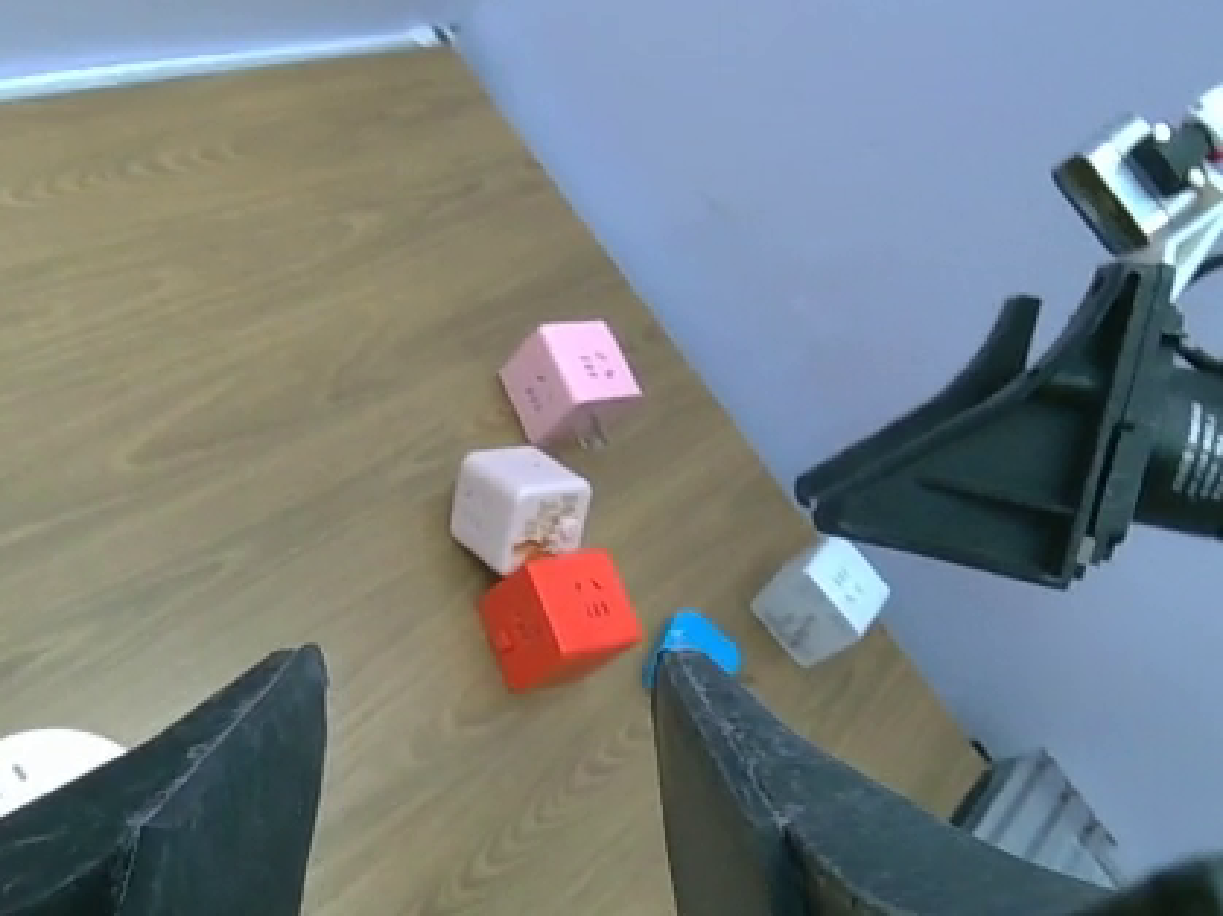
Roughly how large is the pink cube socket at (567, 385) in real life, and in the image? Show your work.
Actual size ~ 7.6 cm
Endpoints: (517, 411), (622, 359)
Size in the image = sqrt((622 - 517)**2 + (411 - 359)**2) = 117 px
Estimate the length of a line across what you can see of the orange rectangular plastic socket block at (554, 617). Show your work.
Actual size ~ 8.1 cm
Endpoints: (492, 642), (626, 590)
Size in the image = sqrt((626 - 492)**2 + (642 - 590)**2) = 144 px
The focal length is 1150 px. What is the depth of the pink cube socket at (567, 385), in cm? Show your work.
Distance from the camera = focal length * actual size / size in the image = 1150 * 7.6 / 117 = 74.7 cm
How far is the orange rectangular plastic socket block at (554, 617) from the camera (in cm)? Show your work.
Distance from the camera = focal length * actual size / size in the image = 1150 * 8.1 / 144 = 64.7 cm
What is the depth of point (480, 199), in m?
0.847
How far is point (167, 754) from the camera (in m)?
0.105
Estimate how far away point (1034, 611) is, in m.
0.828
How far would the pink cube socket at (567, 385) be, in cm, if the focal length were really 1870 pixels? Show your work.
Distance from the camera = focal length * actual size / size in the image = 1870 * 7.6 / 117 = 121.5 cm
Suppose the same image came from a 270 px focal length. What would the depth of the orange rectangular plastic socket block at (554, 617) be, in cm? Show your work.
Distance from the camera = focal length * actual size / size in the image = 270 * 8.1 / 144 = 15.2 cm
